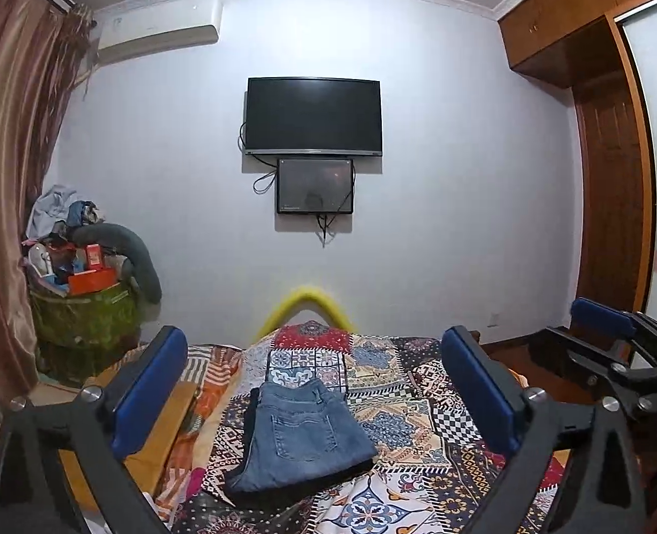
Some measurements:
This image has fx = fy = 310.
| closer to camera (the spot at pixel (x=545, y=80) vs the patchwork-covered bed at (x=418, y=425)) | The patchwork-covered bed at (x=418, y=425) |
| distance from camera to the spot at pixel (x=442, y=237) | 5.7 feet |
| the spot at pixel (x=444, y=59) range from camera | 5.0 feet |
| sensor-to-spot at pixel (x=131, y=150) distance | 4.6 feet |
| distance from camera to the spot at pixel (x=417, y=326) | 6.0 feet |
